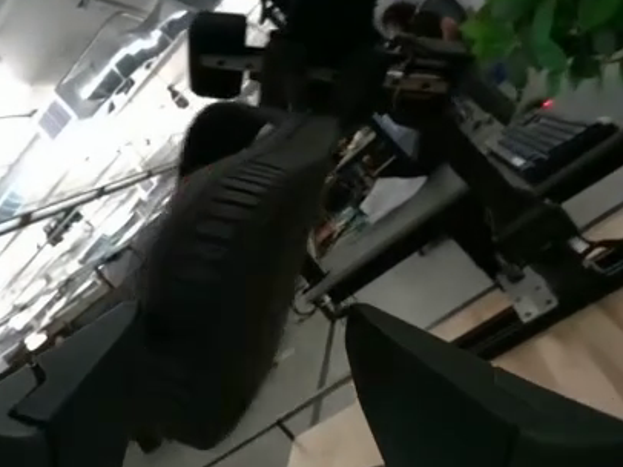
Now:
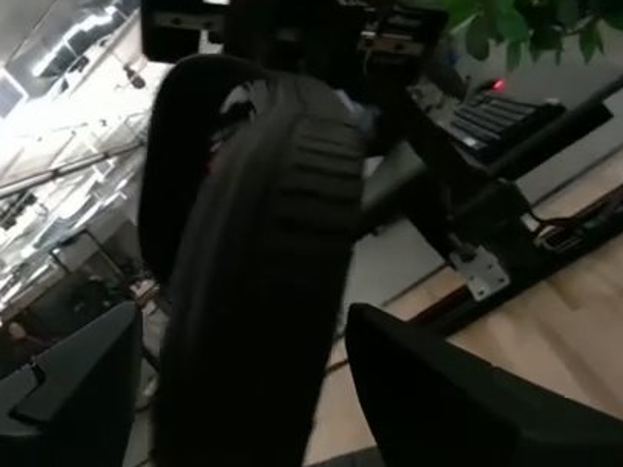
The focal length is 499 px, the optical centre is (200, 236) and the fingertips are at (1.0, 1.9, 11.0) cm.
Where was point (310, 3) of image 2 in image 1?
[341, 48]
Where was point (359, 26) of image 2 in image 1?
[385, 69]
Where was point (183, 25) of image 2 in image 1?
[227, 66]
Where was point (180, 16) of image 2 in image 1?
[224, 58]
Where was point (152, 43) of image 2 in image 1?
[199, 81]
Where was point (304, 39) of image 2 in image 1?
[336, 78]
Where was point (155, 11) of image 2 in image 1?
[202, 54]
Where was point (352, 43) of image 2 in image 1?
[378, 84]
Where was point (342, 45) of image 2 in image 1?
[370, 85]
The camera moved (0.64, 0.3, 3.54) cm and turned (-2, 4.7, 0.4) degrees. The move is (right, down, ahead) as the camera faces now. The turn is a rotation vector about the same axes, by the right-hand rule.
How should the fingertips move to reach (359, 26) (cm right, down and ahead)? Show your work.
In image 1: (385, 69)
Lens distortion: small
Corrected for the turn = (385, 69) rotated by (2, -4.7, -0.4) degrees = (340, 53)
Disparity in y = 53 - 26 = 27 px
Pixels from centre = 53 - 236 = -183 px
Depth = (focal length · move down - pixels from centre · move ahead) / disparity = (499 · 0.3 - (-183) · 3.54) / 27 = (149.7 - (-647.82)) / 27 = 797.52 / 27 = 29.5 cm
Right of the camera = (x - centre x) · depth / focal length = (359 - 200) · 29.5 / 499 = 9.4 cm
Down from the camera = (y - centre y) · depth / focal length = (26 - 236) · 29.5 / 499 = -12.4 cm
From the fingertips = (right, down, depth) - fingertips = (9.4, -12.4, 29.5) - (1.0, 1.9, 11.0) = (8.4, -14.3, 18.5) cm
Is that point where the fingertips would close? no
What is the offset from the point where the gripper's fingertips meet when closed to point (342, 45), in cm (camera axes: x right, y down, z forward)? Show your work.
In image 1: (370, 85)
Lens distortion: small
Corrected for the turn = (370, 85) rotated by (2, -4.7, -0.4) degrees = (326, 69)
Disparity in y = 69 - 45 = 24 px
Pixels from centre = 69 - 236 = -167 px
Depth = (focal length · move down - pixels from centre · move ahead) / disparity = (499 · 0.3 - (-167) · 3.54) / 24 = (149.7 - (-591.18)) / 24 = 740.88 / 24 = 30.9 cm
Right of the camera = (x - centre x) · depth / focal length = (342 - 200) · 30.9 / 499 = 8.8 cm
Down from the camera = (y - centre y) · depth / focal length = (45 - 236) · 30.9 / 499 = -11.8 cm
From the fingertips = (right, down, depth) - fingertips = (8.8, -11.8, 30.9) - (1.0, 1.9, 11.0) = (7.8, -13.7, 19.9) cm
Is that point where the fingertips would close? no
